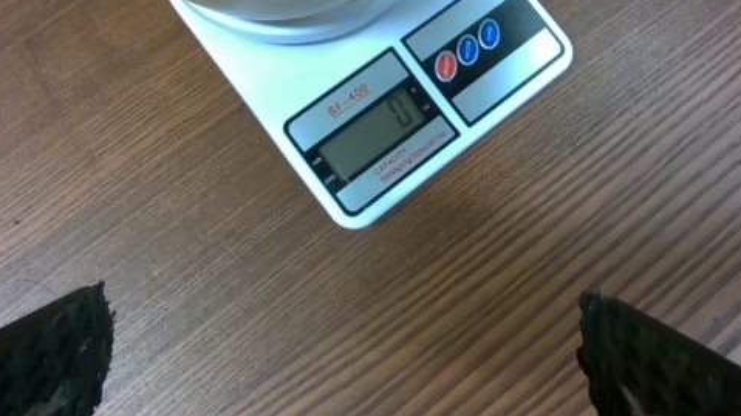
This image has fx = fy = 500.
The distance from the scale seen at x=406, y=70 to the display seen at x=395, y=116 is 24 mm.
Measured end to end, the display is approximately 51 mm.
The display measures 19 mm across.
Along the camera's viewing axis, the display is 245 mm out.
